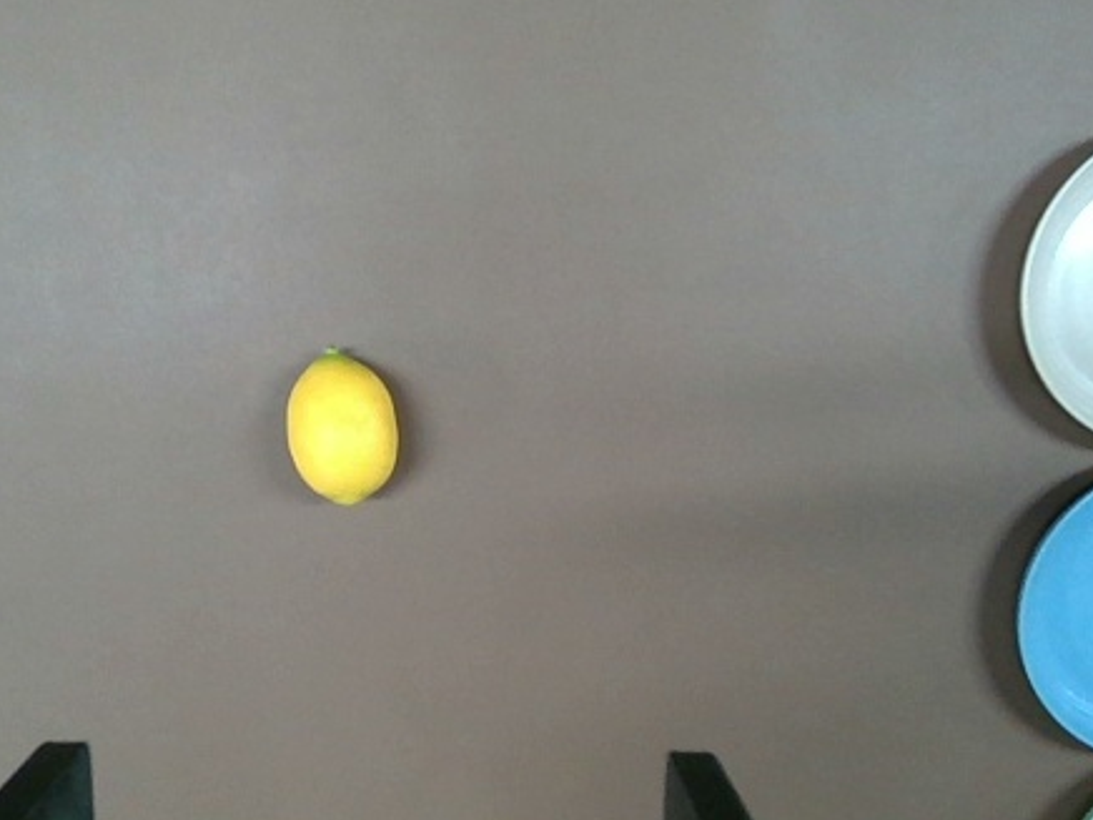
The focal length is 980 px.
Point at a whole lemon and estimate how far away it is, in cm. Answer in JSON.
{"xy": [342, 410], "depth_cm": 53.0}
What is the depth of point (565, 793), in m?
0.614
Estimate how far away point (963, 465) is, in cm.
58.2
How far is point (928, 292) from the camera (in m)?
0.567
